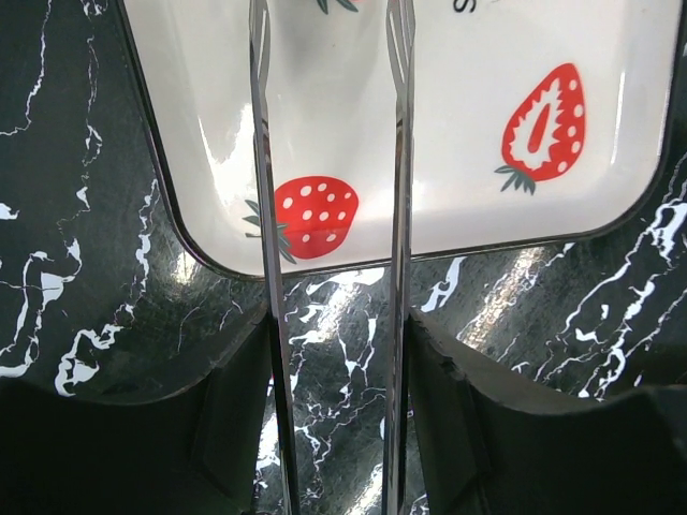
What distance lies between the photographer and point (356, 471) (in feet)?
1.032

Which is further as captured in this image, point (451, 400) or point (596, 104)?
point (596, 104)

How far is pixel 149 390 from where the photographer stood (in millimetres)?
71

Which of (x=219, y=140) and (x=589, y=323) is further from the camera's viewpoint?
(x=589, y=323)

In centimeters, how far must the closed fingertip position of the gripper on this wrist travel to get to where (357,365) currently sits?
14.0

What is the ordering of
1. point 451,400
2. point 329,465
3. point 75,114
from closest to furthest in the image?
point 451,400 < point 75,114 < point 329,465

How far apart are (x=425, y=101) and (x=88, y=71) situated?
0.170m

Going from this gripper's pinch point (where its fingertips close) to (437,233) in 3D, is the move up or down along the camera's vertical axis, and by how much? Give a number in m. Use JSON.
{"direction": "up", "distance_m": 0.035}

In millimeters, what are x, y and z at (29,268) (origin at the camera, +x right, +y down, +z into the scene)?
(-184, 4, 242)

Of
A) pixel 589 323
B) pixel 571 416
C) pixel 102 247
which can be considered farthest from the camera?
pixel 589 323

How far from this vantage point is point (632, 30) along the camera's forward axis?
0.668ft

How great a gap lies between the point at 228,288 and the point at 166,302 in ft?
0.128

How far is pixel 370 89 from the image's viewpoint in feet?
0.698

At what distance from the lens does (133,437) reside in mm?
50

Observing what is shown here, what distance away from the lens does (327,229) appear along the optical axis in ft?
0.777

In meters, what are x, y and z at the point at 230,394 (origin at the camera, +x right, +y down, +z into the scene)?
(-0.025, 0.029, 0.090)

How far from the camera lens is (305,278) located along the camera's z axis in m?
0.254

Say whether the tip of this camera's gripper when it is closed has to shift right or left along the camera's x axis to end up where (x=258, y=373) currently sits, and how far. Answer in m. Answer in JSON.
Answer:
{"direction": "left", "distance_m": 0.023}

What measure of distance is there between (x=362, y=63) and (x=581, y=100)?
0.385 feet

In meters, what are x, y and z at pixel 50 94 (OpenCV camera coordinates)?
(-0.149, -0.084, 0.209)

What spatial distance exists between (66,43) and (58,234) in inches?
3.97

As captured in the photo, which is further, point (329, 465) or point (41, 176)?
point (329, 465)

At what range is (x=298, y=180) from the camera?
22.7 centimetres

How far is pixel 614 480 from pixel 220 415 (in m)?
0.067

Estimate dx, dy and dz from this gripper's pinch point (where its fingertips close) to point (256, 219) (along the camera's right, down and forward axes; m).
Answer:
(-0.048, -0.043, 0.085)

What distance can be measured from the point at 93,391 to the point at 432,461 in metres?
0.258

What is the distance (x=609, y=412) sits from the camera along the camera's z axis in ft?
0.134
